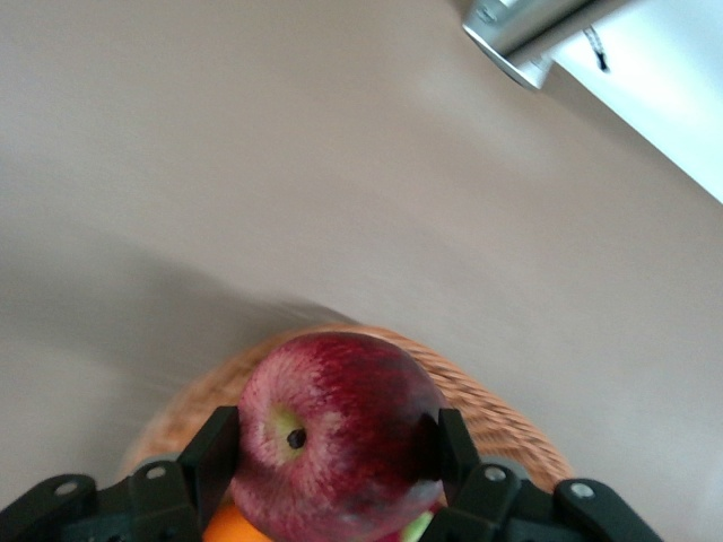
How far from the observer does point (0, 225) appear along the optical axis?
0.830 feet

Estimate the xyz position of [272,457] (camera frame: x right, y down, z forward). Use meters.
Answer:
(-0.031, 0.062, 0.148)

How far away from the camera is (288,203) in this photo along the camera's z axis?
1.011 ft

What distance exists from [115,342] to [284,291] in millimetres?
111

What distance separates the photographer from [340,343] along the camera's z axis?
0.171 m

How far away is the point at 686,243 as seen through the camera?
448 millimetres

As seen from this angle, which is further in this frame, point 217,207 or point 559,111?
point 559,111

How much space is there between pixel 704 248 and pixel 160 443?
1.748 ft

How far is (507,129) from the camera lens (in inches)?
14.44

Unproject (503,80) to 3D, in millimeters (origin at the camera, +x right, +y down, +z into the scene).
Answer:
(115, -163, 362)

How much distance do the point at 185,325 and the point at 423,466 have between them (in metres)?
0.201

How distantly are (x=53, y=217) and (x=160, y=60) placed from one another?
0.118 m

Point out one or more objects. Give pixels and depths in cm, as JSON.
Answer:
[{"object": "apple", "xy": [338, 434], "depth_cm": 14.3}]

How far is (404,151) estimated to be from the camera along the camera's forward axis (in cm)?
33.6

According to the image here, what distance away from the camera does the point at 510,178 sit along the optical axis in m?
0.370

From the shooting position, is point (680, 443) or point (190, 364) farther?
point (680, 443)

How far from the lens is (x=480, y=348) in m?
0.369

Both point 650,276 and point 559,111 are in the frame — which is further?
point 650,276
